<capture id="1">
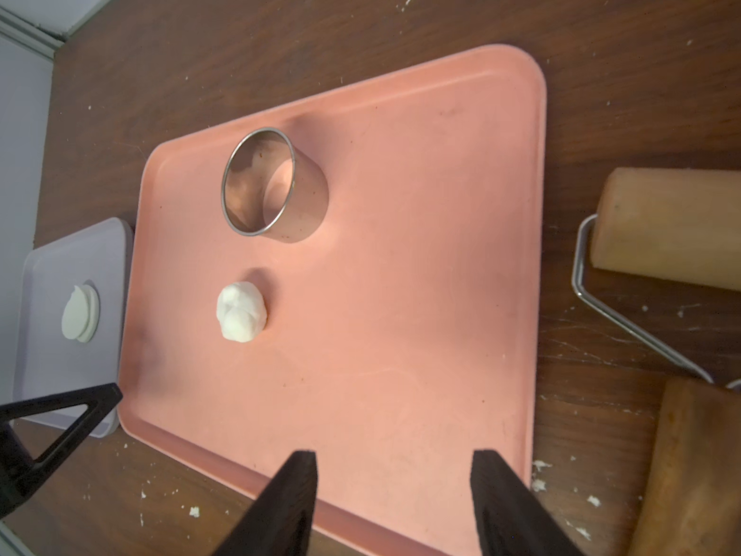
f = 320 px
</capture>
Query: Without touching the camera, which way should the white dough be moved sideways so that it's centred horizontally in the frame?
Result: right
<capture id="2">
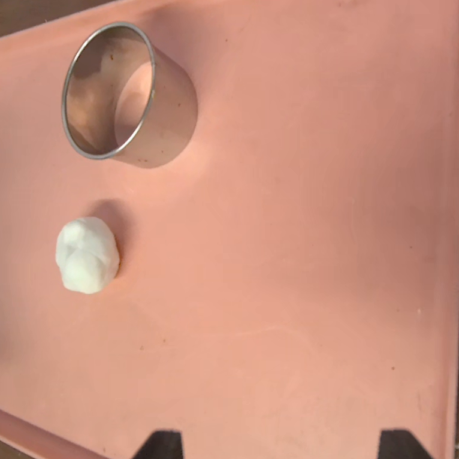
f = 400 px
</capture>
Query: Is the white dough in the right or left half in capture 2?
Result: left
